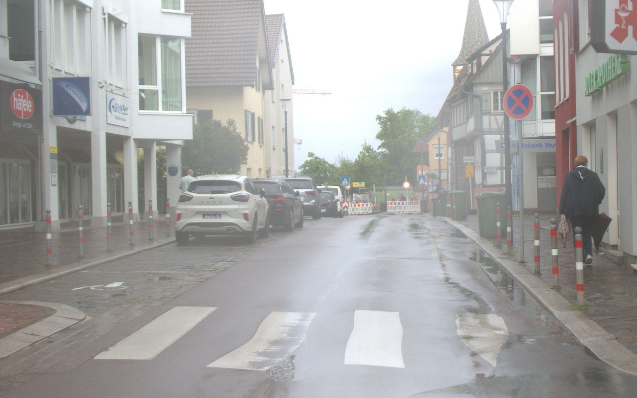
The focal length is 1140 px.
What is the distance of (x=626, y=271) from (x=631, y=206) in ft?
7.29

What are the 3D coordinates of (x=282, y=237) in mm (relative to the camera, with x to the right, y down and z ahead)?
(-808, 1024, 27394)

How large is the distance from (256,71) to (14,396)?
48383 millimetres

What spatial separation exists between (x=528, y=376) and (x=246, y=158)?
39.3m

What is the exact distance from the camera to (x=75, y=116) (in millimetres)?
29967

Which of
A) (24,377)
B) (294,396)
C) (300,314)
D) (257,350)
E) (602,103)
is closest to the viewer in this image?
(294,396)

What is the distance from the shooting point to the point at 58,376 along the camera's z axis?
28.3 ft

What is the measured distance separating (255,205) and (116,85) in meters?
11.7

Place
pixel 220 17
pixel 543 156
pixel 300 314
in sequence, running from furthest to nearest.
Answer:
pixel 220 17 > pixel 543 156 > pixel 300 314

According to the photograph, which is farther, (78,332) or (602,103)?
(602,103)

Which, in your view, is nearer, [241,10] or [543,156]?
[543,156]

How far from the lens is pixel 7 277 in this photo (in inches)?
647

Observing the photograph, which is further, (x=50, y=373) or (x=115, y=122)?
(x=115, y=122)

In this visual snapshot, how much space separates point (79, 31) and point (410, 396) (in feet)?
86.0

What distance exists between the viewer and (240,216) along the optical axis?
2459 cm

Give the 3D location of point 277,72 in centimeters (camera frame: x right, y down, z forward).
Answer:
(-216, -681, 6357)

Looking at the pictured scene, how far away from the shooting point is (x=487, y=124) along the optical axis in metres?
58.1

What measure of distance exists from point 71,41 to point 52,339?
21819 mm

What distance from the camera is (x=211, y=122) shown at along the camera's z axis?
158ft

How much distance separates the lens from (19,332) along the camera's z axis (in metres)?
10.9

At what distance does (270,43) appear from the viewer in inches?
2446

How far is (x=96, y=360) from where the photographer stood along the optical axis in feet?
31.1

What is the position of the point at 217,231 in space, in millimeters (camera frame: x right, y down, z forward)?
(-2139, 783, 24666)
